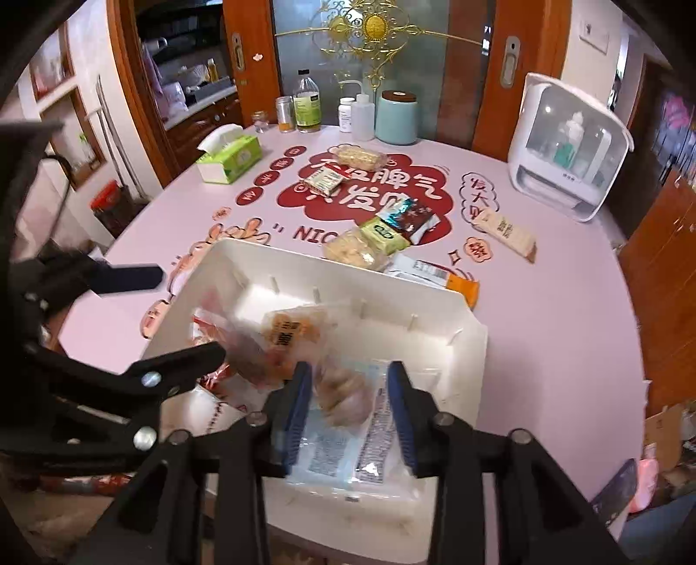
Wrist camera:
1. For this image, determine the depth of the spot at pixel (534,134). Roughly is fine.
37 centimeters
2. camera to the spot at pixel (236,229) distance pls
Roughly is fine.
43 centimeters
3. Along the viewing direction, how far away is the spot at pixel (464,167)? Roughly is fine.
54 centimeters
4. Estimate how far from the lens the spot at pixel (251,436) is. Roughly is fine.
7 centimeters
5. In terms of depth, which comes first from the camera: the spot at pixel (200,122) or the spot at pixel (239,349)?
the spot at pixel (239,349)
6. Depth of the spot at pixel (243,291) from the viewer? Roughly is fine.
35 centimeters
